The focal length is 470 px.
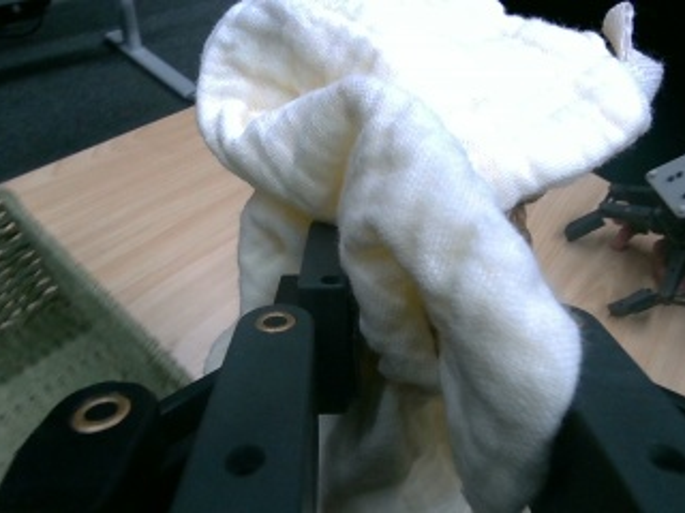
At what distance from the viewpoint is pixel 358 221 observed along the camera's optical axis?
0.078 metres

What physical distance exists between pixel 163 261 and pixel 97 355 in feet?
0.321

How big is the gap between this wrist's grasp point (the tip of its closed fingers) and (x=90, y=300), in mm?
215

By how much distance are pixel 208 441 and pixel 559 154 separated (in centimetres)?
7.9

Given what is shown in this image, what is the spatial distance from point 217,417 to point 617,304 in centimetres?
46.3

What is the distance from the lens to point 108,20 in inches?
76.43

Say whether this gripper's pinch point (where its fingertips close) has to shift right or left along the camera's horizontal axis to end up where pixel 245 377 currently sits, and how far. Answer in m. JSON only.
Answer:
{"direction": "left", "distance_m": 0.027}

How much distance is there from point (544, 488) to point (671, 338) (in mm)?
470

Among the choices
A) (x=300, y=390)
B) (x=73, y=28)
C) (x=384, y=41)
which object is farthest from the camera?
(x=73, y=28)

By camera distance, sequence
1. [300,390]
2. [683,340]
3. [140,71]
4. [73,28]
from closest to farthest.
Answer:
[300,390]
[683,340]
[140,71]
[73,28]

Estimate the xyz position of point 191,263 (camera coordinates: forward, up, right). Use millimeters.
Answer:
(410, -7, -131)

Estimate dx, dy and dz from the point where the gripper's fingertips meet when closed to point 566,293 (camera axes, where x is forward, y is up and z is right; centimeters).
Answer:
(34.0, -3.5, 20.8)

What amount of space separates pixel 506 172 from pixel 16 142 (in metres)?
1.669

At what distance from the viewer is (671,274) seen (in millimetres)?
409

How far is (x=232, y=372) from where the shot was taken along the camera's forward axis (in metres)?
0.064

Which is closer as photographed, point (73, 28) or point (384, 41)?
point (384, 41)

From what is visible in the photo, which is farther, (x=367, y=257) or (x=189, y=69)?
(x=189, y=69)

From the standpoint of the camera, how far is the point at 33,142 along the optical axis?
140.1cm

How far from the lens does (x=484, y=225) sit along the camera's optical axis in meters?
0.065

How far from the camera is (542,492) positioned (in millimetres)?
66

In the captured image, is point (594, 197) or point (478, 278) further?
point (594, 197)

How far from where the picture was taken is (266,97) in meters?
0.111

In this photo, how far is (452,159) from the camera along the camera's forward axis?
70 mm

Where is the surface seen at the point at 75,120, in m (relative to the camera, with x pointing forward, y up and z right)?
(1.496, 0.432, -0.846)

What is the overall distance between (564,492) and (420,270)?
35 mm

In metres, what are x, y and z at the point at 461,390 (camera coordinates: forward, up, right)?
(0.071, -0.021, 0.018)

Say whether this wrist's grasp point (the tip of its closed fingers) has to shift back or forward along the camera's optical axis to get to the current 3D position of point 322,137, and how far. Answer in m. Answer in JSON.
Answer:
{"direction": "back", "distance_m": 0.021}
